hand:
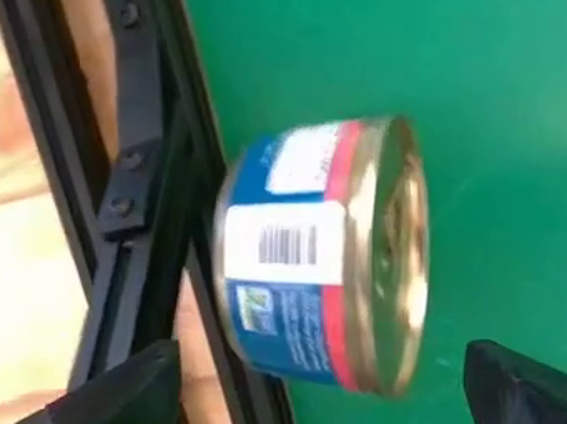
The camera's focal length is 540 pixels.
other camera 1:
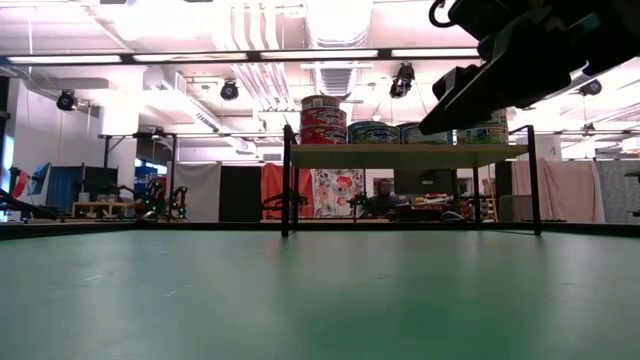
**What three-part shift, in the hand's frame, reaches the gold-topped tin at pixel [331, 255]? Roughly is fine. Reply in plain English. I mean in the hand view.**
Seen from the gripper's frame, the fingertips reach the gold-topped tin at pixel [331, 255] by moving 0 cm to the right, 1 cm up and 3 cm forward.

